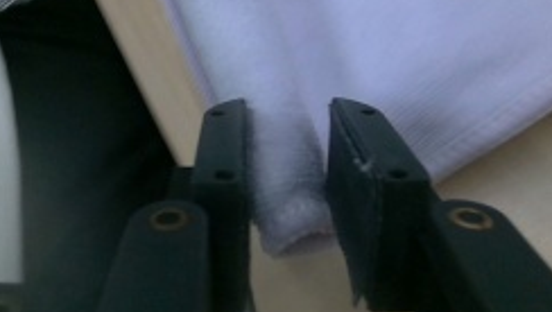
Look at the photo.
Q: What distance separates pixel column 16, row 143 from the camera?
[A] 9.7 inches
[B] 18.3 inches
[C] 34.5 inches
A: A
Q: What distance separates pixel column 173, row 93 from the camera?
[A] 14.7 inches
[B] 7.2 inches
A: B
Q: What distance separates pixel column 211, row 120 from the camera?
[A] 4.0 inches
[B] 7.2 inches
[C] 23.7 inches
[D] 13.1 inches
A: A
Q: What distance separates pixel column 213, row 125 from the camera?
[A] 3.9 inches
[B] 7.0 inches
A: A
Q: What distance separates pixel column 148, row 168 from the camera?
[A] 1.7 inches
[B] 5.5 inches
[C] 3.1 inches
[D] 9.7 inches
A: D
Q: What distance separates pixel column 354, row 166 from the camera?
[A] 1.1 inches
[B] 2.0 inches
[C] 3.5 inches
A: C
